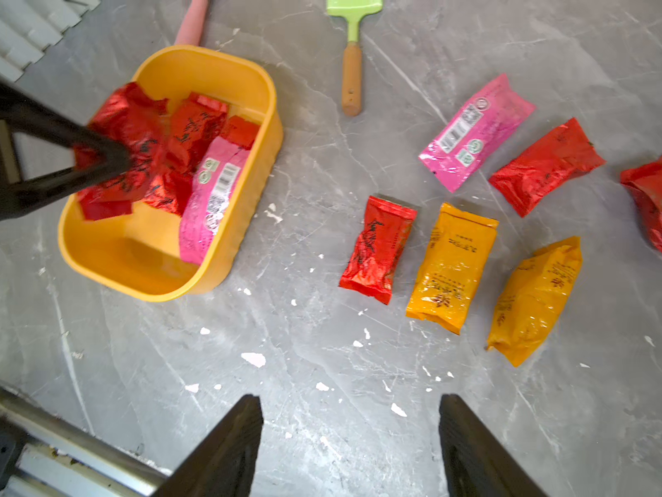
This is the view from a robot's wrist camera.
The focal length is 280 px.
Prompt: I want to know how far pixel 564,169 is from the camera. I need it in centimetres.
Response: 26.2

Prompt: Give an estimate of the distance between the pink sachet near 473,129 and pixel 564,169. I need it in centimetres.
Response: 9.4

Prompt: Report the depth value at the pink sachet near 473,129. I need it in centimetres.
Response: 28.3

Prompt: Hey, which is nearer the camera, pixel 601,283 or pixel 459,477?
Response: pixel 459,477

Prompt: How far is pixel 61,416 from me, looking through this camera? I need it in centimetres.
Response: 31.6

Prompt: Find the distance between pixel 534,411 and the camera. I need it in centimetres.
Response: 26.0

Prompt: the camera and pixel 99,295 more than 46 cm apart? Yes or no?
Response: No.

Prompt: For this image, determine the depth of pixel 416,190. I need it in centimetres.
Response: 31.8

